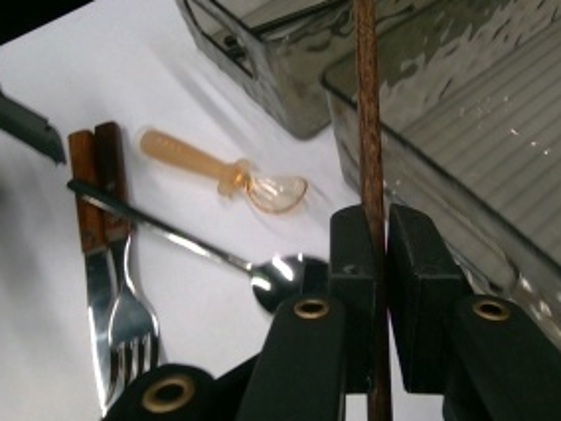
Which one's nearer, the dark wooden chopstick at pixel [368, 119] or pixel [62, 4]?
the dark wooden chopstick at pixel [368, 119]
Pixel [403, 46] nearer to the lens than pixel [162, 188]?
yes
Give the depth of pixel [60, 392] relative to the camera. Report lengths in mm.
approximately 228 millimeters
